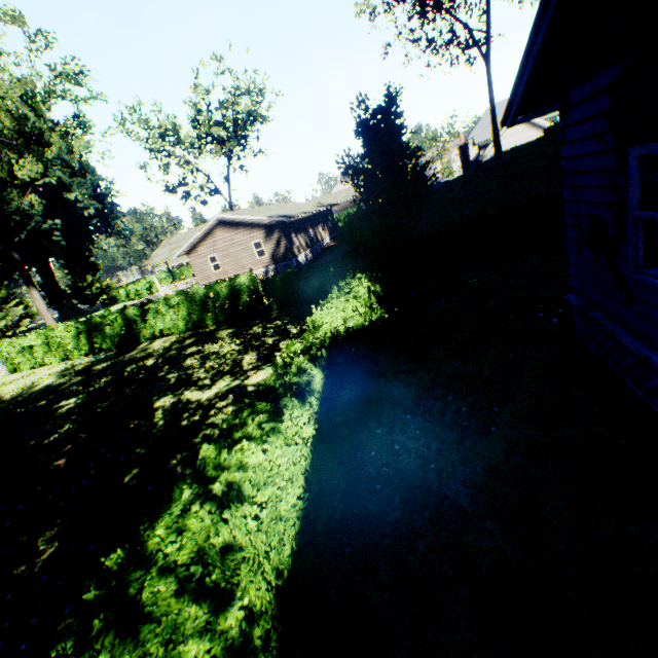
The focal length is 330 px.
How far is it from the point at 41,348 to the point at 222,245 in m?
15.7

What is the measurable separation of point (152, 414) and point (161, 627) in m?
8.80

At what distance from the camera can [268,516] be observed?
3.16m

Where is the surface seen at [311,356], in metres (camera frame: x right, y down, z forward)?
(-0.31, 0.48, 5.75)

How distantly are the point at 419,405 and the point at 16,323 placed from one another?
6128 centimetres

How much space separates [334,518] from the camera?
13.7 feet

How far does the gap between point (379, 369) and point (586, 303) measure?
14.1ft

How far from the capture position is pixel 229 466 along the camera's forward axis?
3.64m

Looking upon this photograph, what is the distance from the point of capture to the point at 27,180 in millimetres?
21812

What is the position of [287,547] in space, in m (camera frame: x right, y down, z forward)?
(-0.45, 2.36, 3.55)

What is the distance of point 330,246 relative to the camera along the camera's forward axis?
1558 inches

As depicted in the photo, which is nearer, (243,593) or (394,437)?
(243,593)

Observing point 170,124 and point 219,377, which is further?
point 170,124

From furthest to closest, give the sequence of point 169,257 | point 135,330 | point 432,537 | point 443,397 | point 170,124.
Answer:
point 170,124 > point 169,257 > point 135,330 > point 443,397 > point 432,537

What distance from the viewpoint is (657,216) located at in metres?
3.66

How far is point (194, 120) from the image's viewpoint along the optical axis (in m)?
42.1

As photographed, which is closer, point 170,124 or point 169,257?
point 169,257

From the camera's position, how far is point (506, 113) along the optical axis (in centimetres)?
624

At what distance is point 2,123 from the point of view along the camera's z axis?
72.6 feet

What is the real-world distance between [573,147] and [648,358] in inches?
135

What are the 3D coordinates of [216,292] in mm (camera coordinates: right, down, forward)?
(-6063, -1966, 17719)

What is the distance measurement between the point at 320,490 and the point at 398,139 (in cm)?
1703

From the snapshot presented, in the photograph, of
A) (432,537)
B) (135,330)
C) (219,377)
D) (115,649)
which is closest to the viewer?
(115,649)
